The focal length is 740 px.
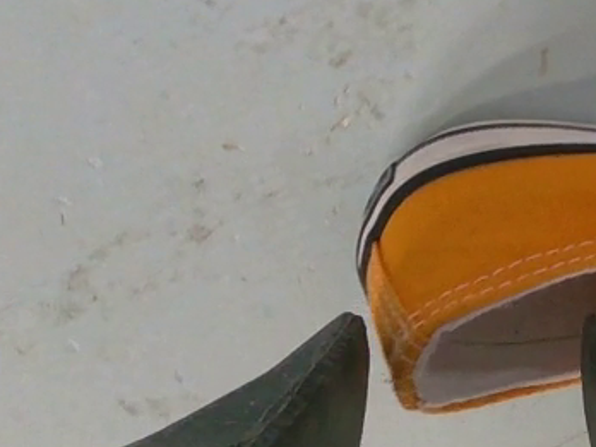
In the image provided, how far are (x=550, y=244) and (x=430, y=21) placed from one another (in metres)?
0.070

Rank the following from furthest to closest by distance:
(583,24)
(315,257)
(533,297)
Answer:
(315,257)
(583,24)
(533,297)

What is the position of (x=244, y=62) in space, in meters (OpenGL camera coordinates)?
(-0.012, 0.040, -0.191)

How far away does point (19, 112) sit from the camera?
0.649ft

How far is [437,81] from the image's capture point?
0.626 ft

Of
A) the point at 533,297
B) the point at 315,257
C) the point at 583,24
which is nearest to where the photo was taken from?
the point at 533,297

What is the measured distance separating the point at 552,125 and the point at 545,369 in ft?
0.233

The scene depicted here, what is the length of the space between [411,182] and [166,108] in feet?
0.216

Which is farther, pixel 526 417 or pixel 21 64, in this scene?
pixel 526 417

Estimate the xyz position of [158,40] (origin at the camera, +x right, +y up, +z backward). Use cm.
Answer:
(-3.2, 4.4, -19.0)

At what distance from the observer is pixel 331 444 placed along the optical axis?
112mm

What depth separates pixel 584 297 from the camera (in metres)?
0.157

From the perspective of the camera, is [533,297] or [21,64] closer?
[533,297]

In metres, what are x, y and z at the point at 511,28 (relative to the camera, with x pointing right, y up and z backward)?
(0.055, 0.051, -0.185)

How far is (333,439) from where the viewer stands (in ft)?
0.374

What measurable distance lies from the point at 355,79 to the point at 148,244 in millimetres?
70

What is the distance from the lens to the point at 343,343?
0.126m

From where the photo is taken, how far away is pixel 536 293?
0.155 meters

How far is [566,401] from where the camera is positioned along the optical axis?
0.226 meters

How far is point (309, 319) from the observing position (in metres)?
0.217

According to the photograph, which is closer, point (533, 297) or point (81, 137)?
point (533, 297)

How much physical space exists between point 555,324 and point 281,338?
88 mm

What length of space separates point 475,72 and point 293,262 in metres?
0.072
